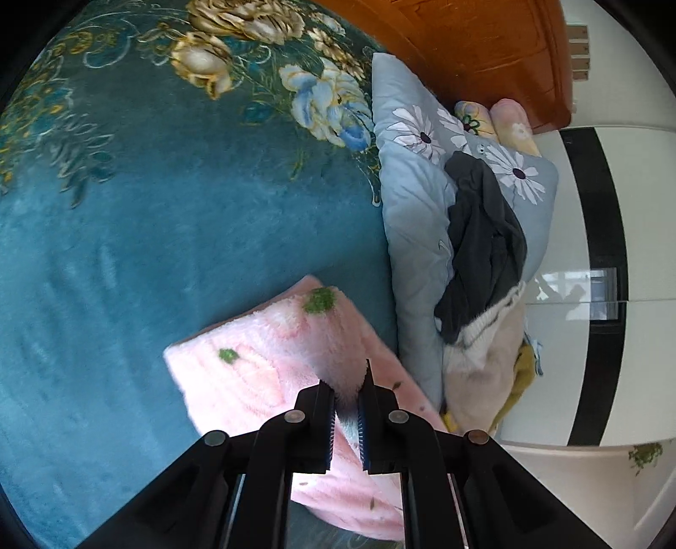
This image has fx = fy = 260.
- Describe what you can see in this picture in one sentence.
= A black gripper is holding a folded pink fuzzy cloth on a bed with a teal floral cover, beside a pale blue daisy-patterned quilt, a pile of clothes and a white wardrobe with a black stripe.
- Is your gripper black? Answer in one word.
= Yes
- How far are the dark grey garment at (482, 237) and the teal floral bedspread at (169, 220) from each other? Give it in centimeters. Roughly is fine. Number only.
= 52
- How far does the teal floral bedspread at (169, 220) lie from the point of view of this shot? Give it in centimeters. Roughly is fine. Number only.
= 18
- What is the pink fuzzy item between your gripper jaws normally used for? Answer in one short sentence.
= It looks like a soft blanket or towel, normally used for keeping warm or drying off.
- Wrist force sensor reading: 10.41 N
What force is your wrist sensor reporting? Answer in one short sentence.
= My wrist force sensor reads 10.41 N.
